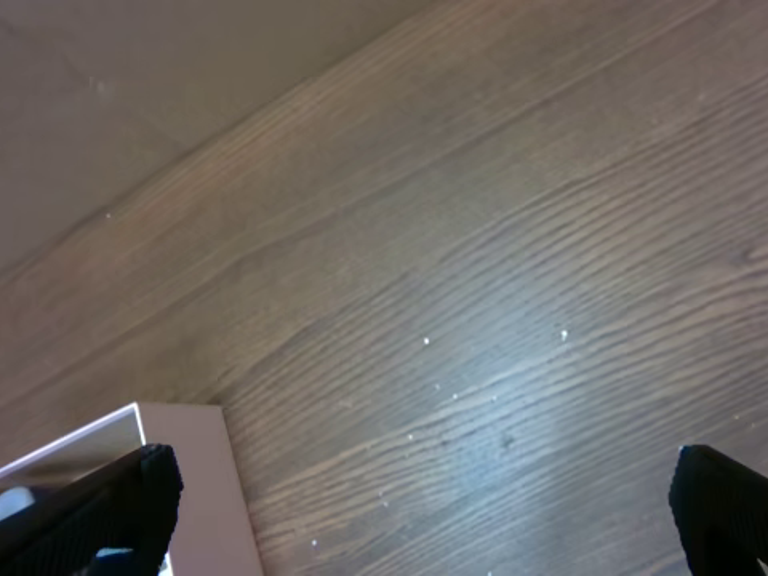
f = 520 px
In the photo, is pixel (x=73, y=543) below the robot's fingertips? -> Yes.
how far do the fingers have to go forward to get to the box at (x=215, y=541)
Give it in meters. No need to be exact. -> 0.21 meters.
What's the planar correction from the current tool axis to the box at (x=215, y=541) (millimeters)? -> 160 millimeters left and 278 millimeters down.
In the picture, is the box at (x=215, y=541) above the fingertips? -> No.
